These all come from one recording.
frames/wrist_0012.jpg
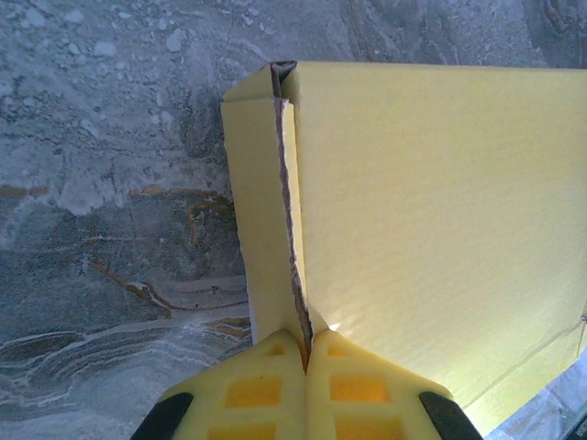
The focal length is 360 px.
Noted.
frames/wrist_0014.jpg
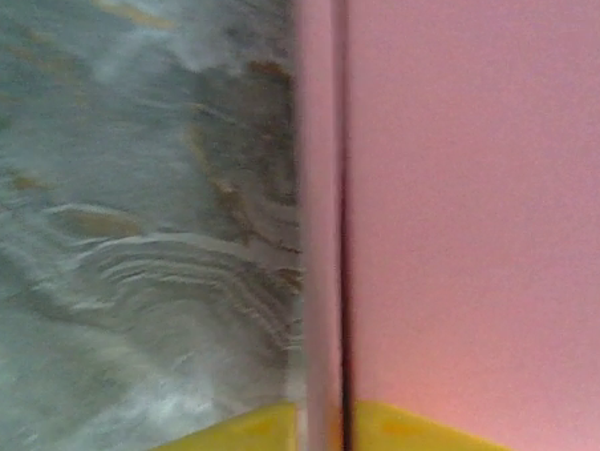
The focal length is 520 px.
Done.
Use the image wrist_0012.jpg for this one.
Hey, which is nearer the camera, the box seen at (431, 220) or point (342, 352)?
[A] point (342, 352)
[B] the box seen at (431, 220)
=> A
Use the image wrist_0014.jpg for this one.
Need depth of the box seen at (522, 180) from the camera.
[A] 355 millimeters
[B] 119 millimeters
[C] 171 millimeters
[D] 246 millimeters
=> B
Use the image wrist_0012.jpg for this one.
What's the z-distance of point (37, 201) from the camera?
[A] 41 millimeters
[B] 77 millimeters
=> B
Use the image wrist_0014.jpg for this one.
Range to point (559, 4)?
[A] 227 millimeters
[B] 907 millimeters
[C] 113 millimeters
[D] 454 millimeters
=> C
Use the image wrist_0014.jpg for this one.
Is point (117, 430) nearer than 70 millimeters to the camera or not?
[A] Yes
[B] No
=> B
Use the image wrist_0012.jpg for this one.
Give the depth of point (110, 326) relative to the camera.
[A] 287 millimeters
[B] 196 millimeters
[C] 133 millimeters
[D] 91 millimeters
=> D
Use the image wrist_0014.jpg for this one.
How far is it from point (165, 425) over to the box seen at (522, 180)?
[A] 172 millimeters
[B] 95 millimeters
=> B
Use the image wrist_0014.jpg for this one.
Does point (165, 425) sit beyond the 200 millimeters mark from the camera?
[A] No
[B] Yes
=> A
